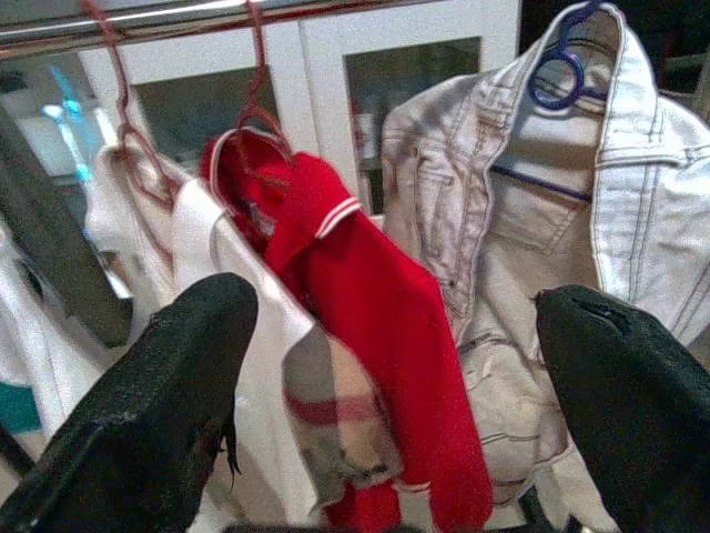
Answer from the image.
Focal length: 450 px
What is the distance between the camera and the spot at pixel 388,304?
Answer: 25.4 cm
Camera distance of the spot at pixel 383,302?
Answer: 25.6 cm
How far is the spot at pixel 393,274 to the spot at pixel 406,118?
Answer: 22.6 cm
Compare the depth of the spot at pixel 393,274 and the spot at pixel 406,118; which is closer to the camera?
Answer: The spot at pixel 393,274
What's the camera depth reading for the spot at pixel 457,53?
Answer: 75.7 cm
